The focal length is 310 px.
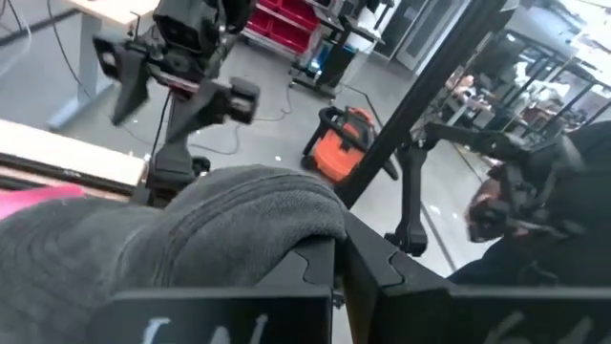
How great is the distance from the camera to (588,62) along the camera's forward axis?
14.446 feet

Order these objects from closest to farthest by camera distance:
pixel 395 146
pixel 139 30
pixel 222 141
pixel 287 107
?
pixel 395 146, pixel 139 30, pixel 222 141, pixel 287 107

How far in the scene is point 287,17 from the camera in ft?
13.755

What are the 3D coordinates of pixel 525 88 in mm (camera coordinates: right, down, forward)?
(3488, -1385, 4902)

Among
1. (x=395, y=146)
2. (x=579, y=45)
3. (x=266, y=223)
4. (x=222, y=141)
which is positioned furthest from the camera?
(x=579, y=45)

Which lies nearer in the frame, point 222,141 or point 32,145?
point 32,145

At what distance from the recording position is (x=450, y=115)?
5490mm

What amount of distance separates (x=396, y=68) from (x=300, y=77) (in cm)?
282.1

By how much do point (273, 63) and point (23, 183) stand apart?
4150 mm

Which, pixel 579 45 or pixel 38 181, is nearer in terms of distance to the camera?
pixel 38 181

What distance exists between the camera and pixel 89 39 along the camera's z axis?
181.2cm

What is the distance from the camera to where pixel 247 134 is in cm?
279.4

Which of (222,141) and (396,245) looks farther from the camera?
(222,141)

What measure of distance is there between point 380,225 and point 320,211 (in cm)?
268.8

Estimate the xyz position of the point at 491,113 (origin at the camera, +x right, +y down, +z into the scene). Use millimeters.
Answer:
(3113, -1046, 5210)

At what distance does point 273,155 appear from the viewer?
2726 mm

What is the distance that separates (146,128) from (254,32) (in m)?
2.743

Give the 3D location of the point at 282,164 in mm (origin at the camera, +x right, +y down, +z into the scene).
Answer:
(-224, -86, 2670)

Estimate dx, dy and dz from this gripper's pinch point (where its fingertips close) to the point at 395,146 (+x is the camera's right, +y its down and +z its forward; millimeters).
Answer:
(156, -72, 475)

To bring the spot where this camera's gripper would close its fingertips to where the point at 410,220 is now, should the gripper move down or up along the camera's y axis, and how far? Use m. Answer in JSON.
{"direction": "down", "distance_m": 0.097}

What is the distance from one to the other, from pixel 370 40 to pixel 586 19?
325.5cm

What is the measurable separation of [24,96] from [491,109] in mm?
5902

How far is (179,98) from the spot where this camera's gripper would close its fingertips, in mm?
319

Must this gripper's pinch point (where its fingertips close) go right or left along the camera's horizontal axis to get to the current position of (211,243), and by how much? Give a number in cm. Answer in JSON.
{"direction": "left", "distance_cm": 3.9}

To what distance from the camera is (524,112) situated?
497.1 cm

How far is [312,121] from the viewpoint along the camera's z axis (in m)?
3.608

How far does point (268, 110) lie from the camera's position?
10.924ft
